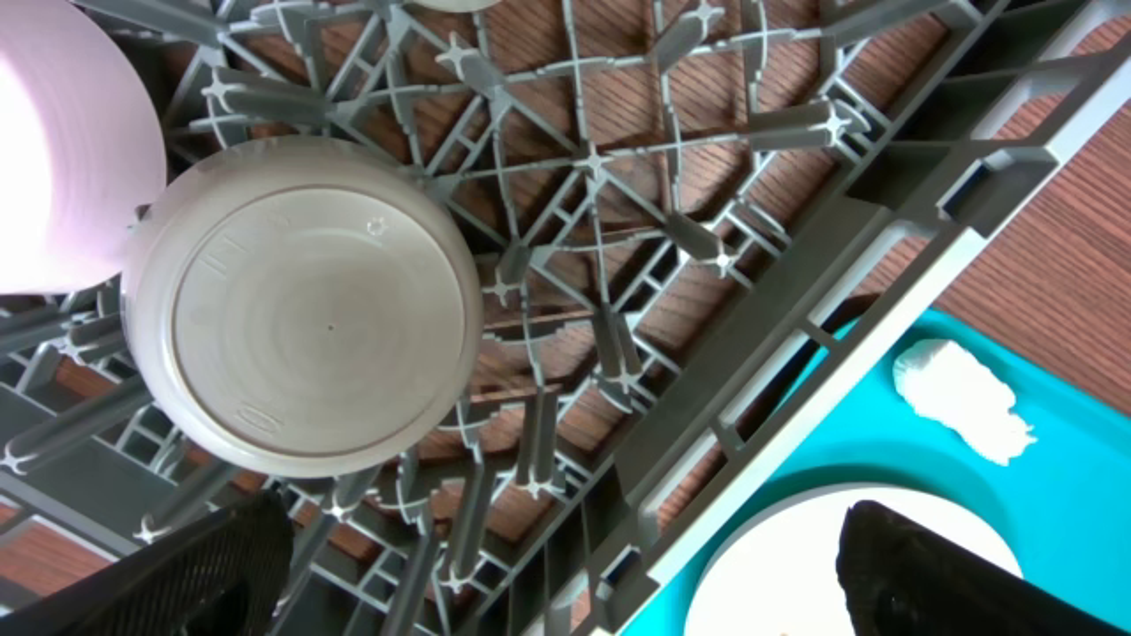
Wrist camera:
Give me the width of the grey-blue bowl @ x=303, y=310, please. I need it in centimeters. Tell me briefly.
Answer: It measures about 10.1 centimetres.
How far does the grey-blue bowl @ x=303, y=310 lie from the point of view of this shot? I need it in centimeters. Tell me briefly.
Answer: It's about 17.0 centimetres away.
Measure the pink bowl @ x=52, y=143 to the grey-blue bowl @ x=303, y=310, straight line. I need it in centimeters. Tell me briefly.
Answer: Approximately 10.9 centimetres.
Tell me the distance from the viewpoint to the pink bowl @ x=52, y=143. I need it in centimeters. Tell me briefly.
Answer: Maybe 18.8 centimetres.
